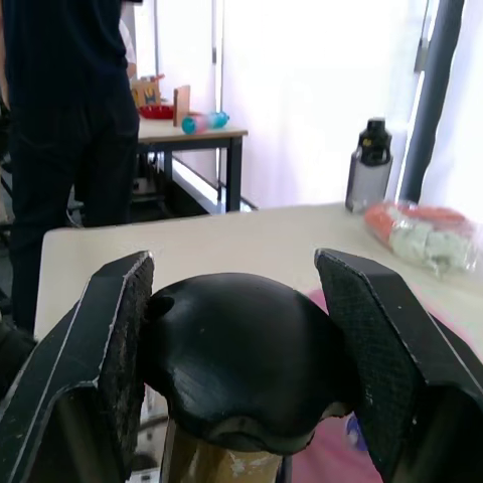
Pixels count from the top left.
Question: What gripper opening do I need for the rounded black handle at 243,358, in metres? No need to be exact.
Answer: 0.04 metres

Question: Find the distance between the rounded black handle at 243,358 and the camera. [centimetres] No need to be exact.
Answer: 7 centimetres

